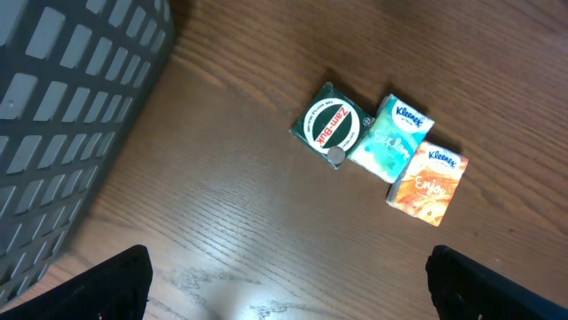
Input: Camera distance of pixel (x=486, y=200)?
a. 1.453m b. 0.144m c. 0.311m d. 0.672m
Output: c.
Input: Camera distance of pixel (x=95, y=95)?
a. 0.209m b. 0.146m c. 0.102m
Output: a.
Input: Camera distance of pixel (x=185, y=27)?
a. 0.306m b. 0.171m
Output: a.
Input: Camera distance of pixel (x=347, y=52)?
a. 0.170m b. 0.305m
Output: b.
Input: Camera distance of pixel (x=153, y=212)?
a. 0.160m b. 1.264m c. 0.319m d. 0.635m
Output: c.
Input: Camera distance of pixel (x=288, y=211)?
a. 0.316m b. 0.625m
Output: a.
